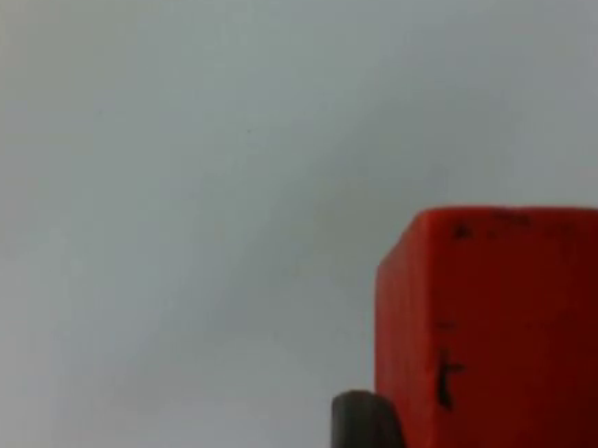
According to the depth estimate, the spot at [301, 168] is 13 inches from the camera.
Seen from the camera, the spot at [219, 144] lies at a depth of 13 inches.
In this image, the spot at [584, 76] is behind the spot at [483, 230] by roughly 10 inches.
